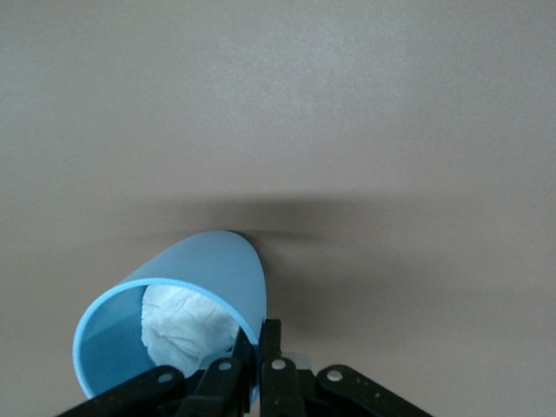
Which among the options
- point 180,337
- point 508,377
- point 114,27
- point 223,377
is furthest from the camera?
point 508,377

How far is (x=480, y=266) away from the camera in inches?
9.01

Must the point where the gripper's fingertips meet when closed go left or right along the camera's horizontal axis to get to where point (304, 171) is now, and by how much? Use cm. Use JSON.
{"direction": "right", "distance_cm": 2.6}

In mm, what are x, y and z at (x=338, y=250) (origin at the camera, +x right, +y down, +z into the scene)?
(39, 26, 231)

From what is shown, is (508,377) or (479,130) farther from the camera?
(508,377)

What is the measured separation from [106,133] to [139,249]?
0.08m

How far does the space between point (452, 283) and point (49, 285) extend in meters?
0.29

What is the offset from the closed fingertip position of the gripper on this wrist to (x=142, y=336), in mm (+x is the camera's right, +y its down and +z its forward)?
(-66, 6, 21)

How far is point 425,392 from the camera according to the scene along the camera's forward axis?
252 mm

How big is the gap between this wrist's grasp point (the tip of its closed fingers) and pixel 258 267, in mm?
52

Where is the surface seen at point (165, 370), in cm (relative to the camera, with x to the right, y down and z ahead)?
(-3.8, 5.3, 11.1)

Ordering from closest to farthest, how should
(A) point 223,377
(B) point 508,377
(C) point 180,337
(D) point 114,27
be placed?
(A) point 223,377 → (C) point 180,337 → (D) point 114,27 → (B) point 508,377

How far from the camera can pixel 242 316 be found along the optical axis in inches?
5.26

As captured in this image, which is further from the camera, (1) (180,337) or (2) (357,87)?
(2) (357,87)

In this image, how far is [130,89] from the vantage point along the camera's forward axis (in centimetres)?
21.3

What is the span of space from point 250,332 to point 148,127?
0.15m

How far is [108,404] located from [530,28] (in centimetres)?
27.4

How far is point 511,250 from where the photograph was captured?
0.23m

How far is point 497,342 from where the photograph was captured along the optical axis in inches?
9.48

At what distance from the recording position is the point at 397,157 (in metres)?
0.22

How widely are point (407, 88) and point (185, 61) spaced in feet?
0.45

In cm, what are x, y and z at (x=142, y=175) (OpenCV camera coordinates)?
(-9.3, -2.5, 22.5)

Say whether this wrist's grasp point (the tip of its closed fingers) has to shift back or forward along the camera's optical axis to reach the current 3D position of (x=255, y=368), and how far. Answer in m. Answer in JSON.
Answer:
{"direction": "back", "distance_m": 0.025}

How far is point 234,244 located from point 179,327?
5.6 cm

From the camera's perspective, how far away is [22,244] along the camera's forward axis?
0.24m

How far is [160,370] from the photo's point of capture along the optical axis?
0.364 feet
